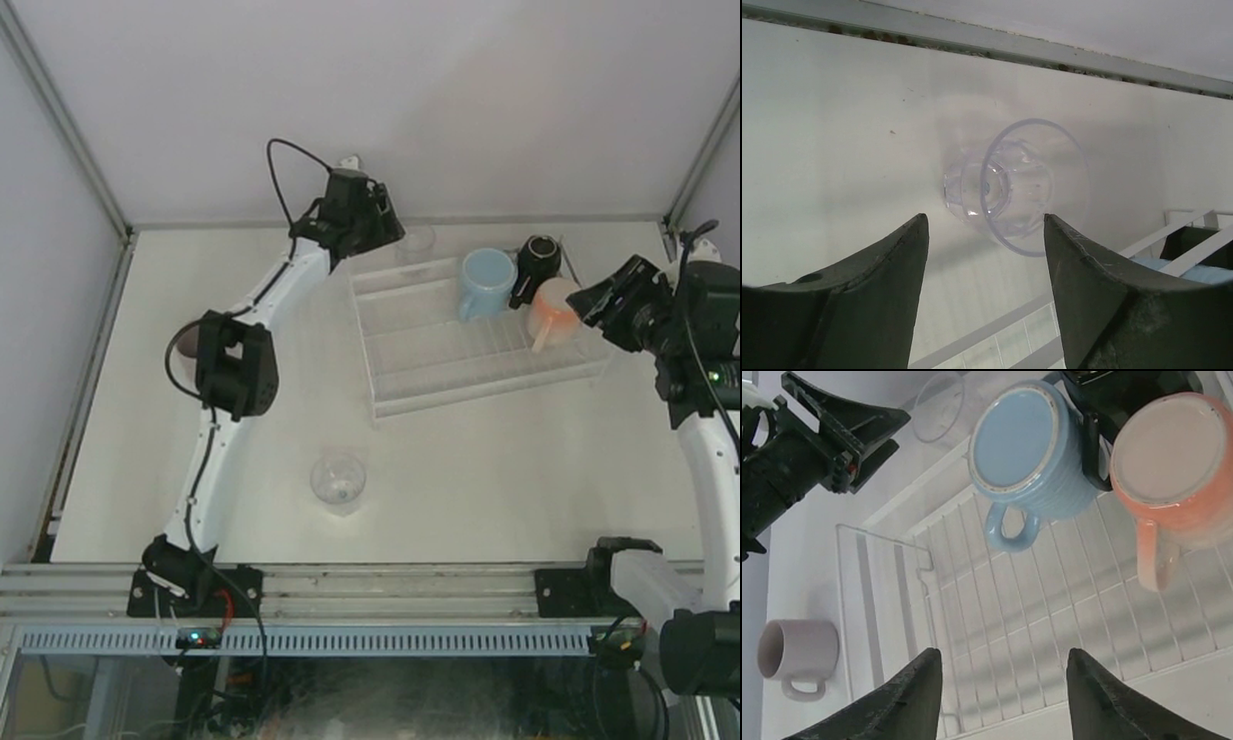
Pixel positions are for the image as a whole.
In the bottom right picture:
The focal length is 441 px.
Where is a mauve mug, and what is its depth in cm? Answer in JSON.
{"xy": [798, 656], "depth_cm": 64.2}
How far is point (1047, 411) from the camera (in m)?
0.337
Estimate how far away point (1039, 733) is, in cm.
45.5
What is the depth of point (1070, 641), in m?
0.447
